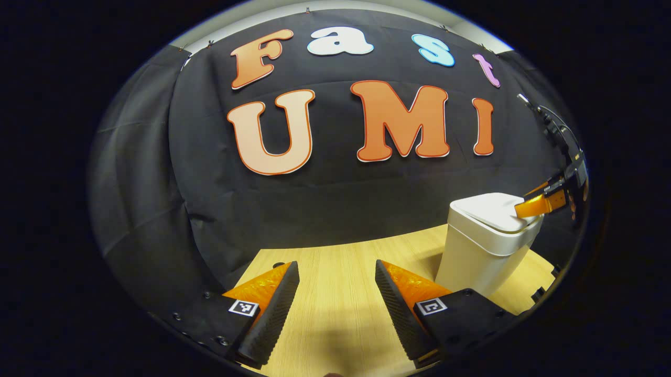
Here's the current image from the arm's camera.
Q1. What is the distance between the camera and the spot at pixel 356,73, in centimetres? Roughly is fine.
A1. 42 centimetres

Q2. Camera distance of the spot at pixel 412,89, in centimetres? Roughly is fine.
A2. 44 centimetres

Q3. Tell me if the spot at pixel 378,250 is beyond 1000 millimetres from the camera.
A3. No

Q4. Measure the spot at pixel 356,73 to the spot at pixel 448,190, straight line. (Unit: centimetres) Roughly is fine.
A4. 63 centimetres

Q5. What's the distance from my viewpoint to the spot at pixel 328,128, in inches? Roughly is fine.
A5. 20 inches

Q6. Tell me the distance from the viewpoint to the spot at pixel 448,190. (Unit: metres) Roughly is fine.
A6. 0.60 metres

